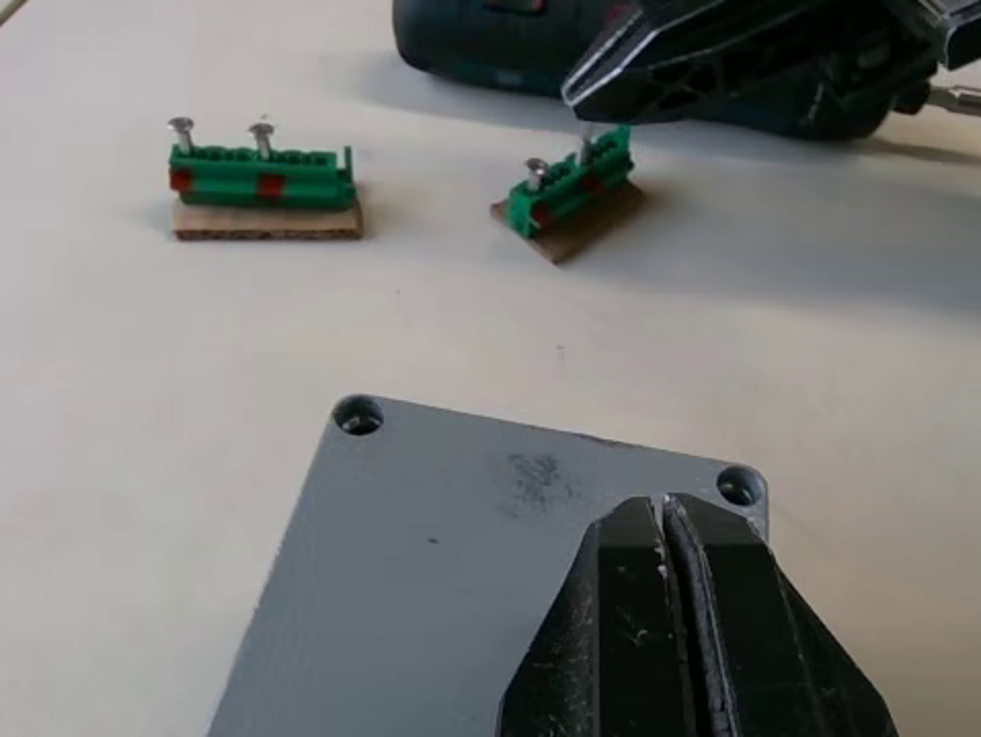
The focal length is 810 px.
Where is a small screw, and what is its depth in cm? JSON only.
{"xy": [181, 124], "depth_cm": 21.0}
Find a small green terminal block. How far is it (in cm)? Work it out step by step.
Position in the image: (555, 191)
Edges: (560, 161), (586, 205)
Span in pixels = √((586 - 560)² + (205 - 161)²) = 51 px
Physical span ≈ 1.5 cm
Depth = focal length × physical span / span in pixels = 810 × 1.5 / 51 = 23.8 cm
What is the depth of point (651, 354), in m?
0.219
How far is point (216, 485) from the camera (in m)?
0.175
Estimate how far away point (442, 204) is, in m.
0.239
